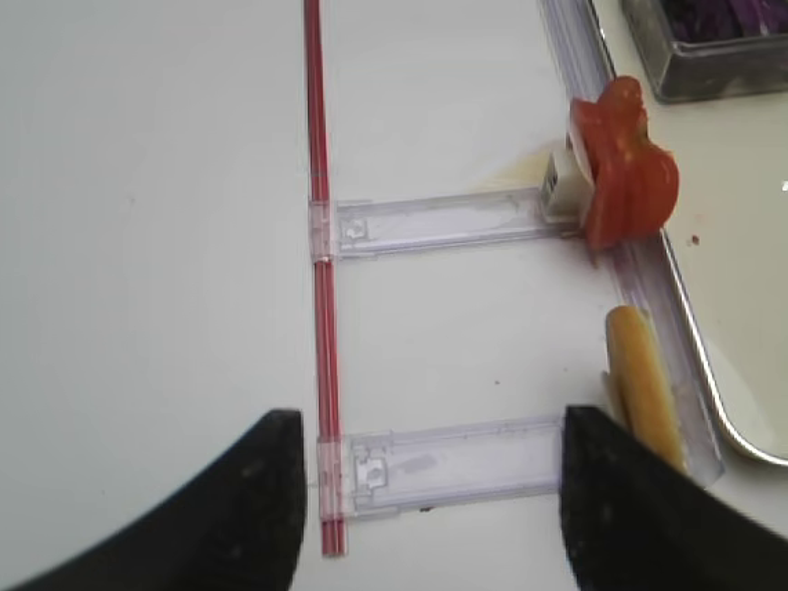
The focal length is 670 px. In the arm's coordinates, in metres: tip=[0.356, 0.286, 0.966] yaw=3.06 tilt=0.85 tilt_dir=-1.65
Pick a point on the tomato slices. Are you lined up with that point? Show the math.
Tomato slices: pixel (623, 182)
Going straight down, the gripper lands at: (430, 571)
Error right in the image ≈ 0.096 m
Error up in the image ≈ 0.169 m
Image right, in the arm's axes = (cos(yaw), sin(yaw)) = (cos(3.06), sin(3.06)) = (-0.997, 0.082)
Image up, in the arm's axes = (-sin(yaw), cos(yaw)) = (-0.082, -0.997)
Move = error right × image right + error up × image up = 0.096 × (-0.997, 0.082) + 0.169 × (-0.082, -0.997) = (-0.110, -0.161) m
Goal = tip + move = (0.356, 0.286) + (-0.110, -0.161) = (0.246, 0.125) m
Distance to move = √((-0.110)² + (-0.161)²) = 0.195 m
Lined up (within 0.02 m)? 0.195 ≥ 0.02, so no
